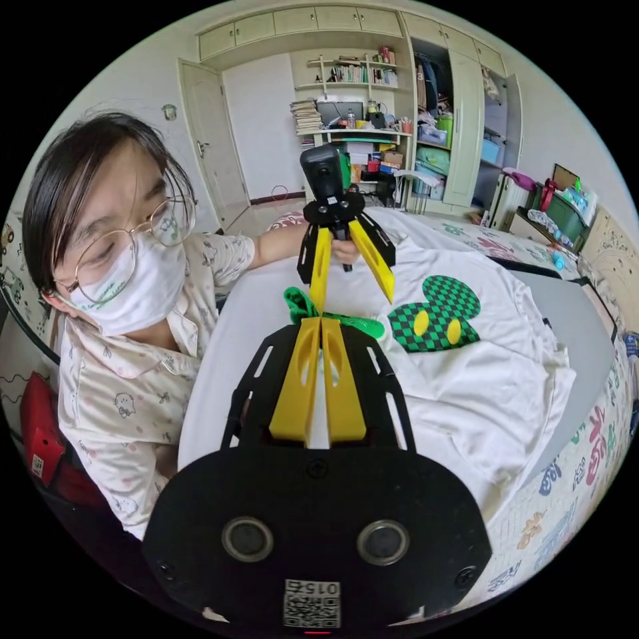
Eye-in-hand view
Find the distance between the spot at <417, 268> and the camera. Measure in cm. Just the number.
58.7
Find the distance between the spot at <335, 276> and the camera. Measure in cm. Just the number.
59.4
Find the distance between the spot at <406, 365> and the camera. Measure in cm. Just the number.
38.7
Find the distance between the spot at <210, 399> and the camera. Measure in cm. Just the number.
38.8
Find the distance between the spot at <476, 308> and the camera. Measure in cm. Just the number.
45.7
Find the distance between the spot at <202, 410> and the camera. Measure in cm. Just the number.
37.3
